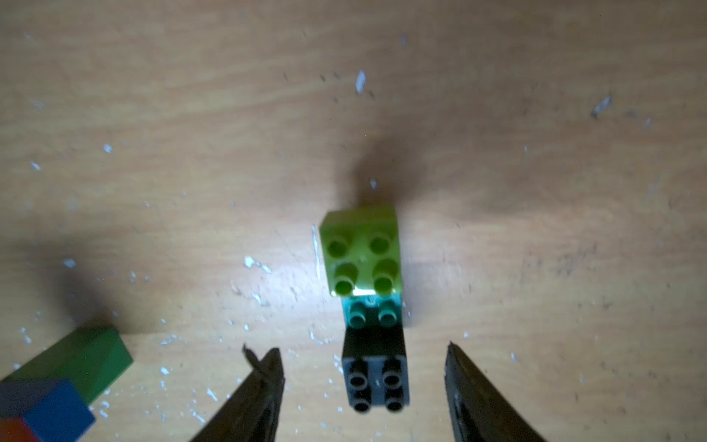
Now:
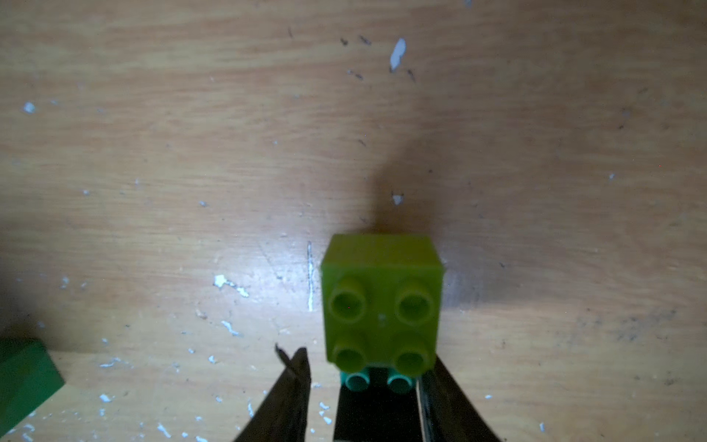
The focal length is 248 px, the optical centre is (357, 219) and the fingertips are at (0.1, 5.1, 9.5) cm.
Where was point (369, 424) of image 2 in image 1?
[367, 342]
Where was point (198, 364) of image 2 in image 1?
[236, 333]
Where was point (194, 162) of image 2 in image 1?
[225, 174]
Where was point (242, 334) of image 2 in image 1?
[268, 303]
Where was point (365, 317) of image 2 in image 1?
[352, 258]
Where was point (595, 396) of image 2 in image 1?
[550, 324]
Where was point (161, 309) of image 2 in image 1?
[205, 290]
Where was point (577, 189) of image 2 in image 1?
[502, 161]
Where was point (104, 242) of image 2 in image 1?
[161, 241]
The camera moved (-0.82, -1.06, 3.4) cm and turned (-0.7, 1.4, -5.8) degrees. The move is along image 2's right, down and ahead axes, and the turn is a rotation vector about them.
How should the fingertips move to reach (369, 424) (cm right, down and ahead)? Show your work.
In image 1: (367, 342)
Lens distortion: small
Without the rotation = (367, 342) rotated by (0.7, -1.4, 5.8) degrees = (349, 338)
Shift in y = 338 - 424 = -86 px
Pixels from centre = 338 - 219 = 119 px
Depth = (focal length * move down - pixels from centre * move ahead) / shift = (248 * (-1.06) - 119 * 3.4) / (-86) = (-262.88 - 404.6) / (-86) = -667.48 / (-86) = 7.8 cm
Right of the camera ≈ 0.4 cm
Down from the camera ≈ 6.0 cm
From the fingertips = (right, down, depth) - fingertips = (0.4, 6.0, 7.8) - (0.1, 5.1, 9.5) = (0.3, 0.9, -1.7) cm
Between the fingers? yes
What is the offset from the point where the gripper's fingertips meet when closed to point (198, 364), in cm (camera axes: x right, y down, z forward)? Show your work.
In image 1: (236, 333)
Lens distortion: small
Without the rotation = (236, 333) rotated by (0.7, -1.4, 5.8) degrees = (218, 318)
Shift in y = 318 - 364 = -46 px
Pixels from centre = 318 - 219 = 99 px
Depth = (focal length * move down - pixels from centre * move ahead) / shift = (248 * (-1.06) - 99 * 3.4) / (-46) = (-262.88 - 336.6) / (-46) = -599.48 / (-46) = 13.0 cm
Right of the camera ≈ -8.4 cm
Down from the camera ≈ 7.1 cm
From the fingertips = (right, down, depth) - fingertips = (-8.4, 7.1, 13.0) - (0.1, 5.1, 9.5) = (-8.5, 2.0, 3.5) cm
Between the fingers? no
